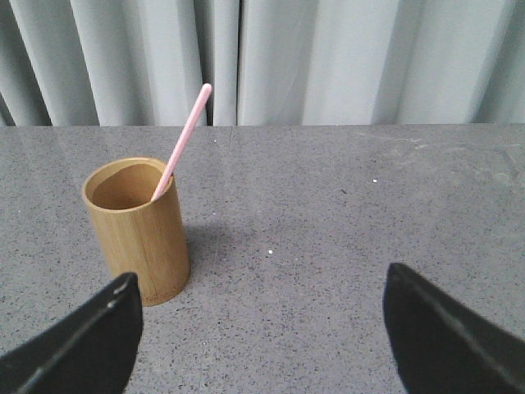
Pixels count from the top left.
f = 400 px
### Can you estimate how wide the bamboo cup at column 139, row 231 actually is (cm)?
approximately 7.5 cm

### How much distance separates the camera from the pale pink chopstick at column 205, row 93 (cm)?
approximately 33.3 cm

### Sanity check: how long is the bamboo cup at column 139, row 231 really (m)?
approximately 0.148 m

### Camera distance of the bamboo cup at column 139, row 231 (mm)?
approximately 348 mm

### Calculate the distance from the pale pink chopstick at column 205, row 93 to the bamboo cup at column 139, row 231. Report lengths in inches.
approximately 5.1 in

